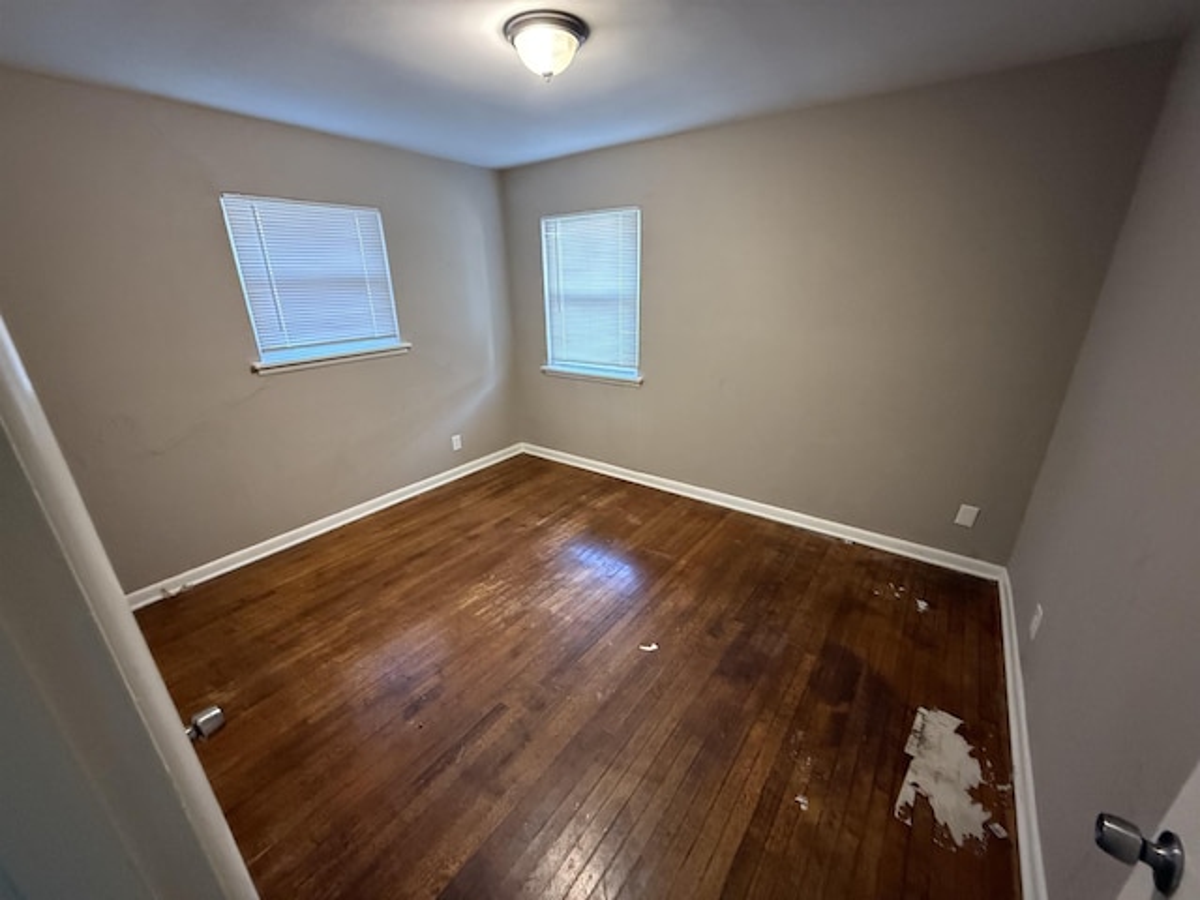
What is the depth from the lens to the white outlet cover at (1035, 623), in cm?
176.7
